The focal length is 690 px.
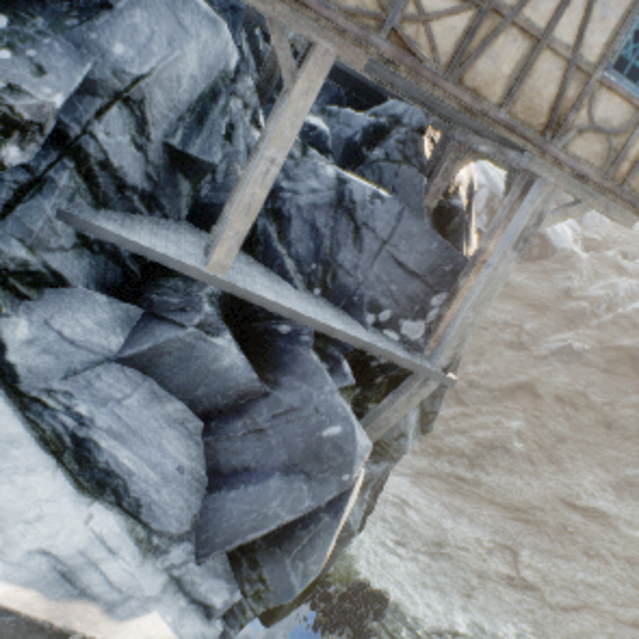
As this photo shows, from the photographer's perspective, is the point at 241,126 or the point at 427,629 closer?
the point at 241,126

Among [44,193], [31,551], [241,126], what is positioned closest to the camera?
[31,551]

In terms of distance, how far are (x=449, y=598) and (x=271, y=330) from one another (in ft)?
35.7

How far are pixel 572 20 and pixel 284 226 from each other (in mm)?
4515

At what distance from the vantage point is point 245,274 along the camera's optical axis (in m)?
8.84

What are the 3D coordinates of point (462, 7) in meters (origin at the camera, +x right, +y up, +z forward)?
(1.54, 3.34, 7.34)

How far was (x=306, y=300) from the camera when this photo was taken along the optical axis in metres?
9.15

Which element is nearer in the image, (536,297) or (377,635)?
(377,635)

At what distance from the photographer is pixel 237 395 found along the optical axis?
28.7 ft

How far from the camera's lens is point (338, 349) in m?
9.15

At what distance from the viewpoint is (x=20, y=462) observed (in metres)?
6.58

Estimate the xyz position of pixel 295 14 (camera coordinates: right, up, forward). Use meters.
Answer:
(-0.24, 3.20, 7.24)

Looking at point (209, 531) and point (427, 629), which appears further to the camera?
point (427, 629)

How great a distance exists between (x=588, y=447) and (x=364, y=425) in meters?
18.5

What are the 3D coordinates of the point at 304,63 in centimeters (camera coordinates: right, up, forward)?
(-15, 281, 760)

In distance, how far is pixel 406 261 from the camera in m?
9.86

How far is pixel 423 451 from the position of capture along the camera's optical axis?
77.7 ft

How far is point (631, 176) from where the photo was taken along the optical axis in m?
8.42

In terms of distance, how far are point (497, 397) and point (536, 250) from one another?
11917mm

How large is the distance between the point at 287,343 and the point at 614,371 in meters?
23.6

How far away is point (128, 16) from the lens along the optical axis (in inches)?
297

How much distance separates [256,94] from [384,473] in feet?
29.3

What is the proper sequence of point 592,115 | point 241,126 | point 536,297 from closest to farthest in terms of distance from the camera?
1. point 592,115
2. point 241,126
3. point 536,297
